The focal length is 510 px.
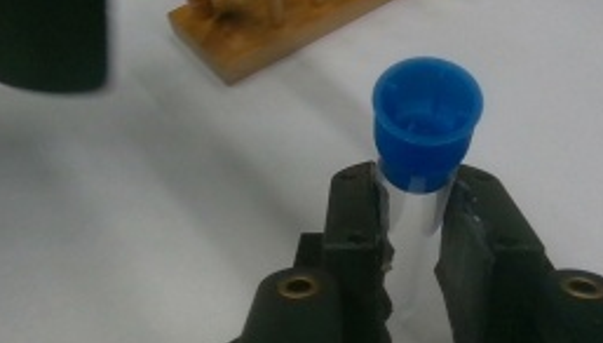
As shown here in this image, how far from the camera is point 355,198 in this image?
0.296ft

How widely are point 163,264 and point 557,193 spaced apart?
0.187 metres

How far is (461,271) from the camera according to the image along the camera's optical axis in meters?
0.084

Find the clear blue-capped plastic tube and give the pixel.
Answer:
[425, 135]

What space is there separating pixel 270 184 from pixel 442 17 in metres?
0.165

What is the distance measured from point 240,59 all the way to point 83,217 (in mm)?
117

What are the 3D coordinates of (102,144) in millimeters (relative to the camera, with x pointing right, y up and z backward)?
(-104, 14, -284)

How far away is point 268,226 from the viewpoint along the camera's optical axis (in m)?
0.241

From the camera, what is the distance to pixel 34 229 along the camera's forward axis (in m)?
0.254

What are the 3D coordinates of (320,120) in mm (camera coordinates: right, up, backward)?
(11, 27, -279)

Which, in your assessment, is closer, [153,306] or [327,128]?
[153,306]

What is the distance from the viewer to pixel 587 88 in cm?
27.4

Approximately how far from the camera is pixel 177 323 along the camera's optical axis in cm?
21.7

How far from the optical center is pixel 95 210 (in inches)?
10.14

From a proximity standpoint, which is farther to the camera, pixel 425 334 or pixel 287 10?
pixel 287 10

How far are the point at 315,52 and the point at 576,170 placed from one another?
0.539 ft

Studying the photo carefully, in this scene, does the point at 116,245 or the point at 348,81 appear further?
the point at 348,81

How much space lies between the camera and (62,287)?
23.3 centimetres
